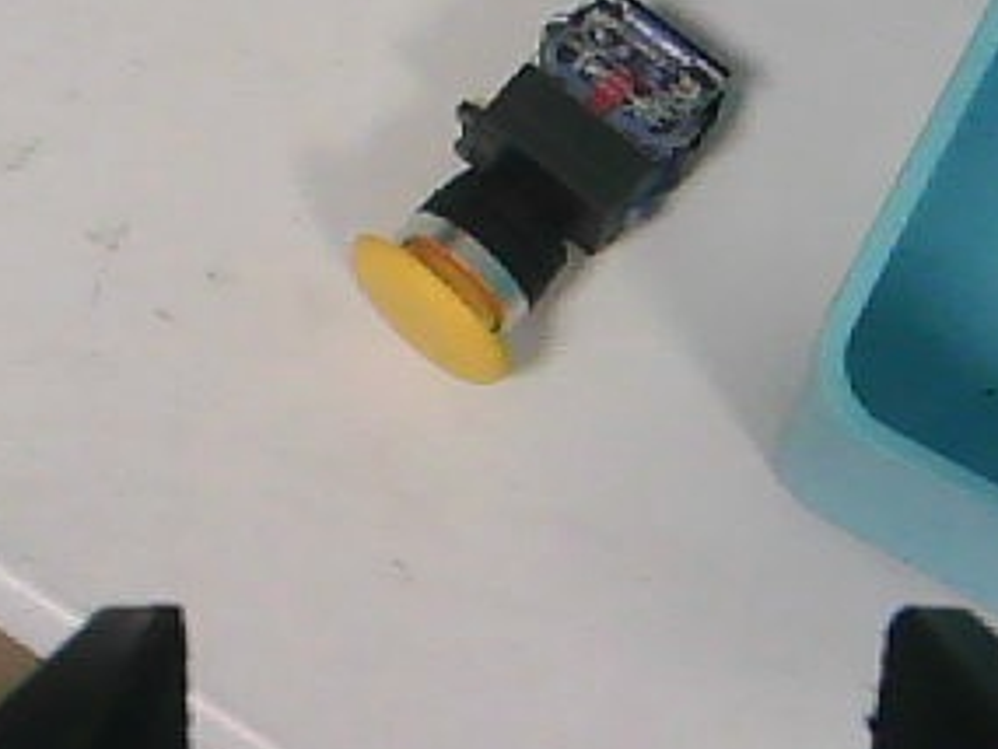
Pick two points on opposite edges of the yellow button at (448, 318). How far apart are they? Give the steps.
True size: about 3.7 cm
Edge pixels: (355, 249), (509, 364)
Size in the image = sqrt((509 - 355)^2 + (364 - 249)^2) = 192 px
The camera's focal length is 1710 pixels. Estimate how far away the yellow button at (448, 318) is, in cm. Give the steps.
Depth = focal length * true size / size in the image = 1710 * 3.7 / 192 = 33.0 cm
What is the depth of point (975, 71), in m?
0.27
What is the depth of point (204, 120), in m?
0.36
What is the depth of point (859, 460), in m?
0.26
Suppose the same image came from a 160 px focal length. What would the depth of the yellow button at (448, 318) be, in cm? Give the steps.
Depth = focal length * true size / size in the image = 160 * 3.7 / 192 = 3.1 cm
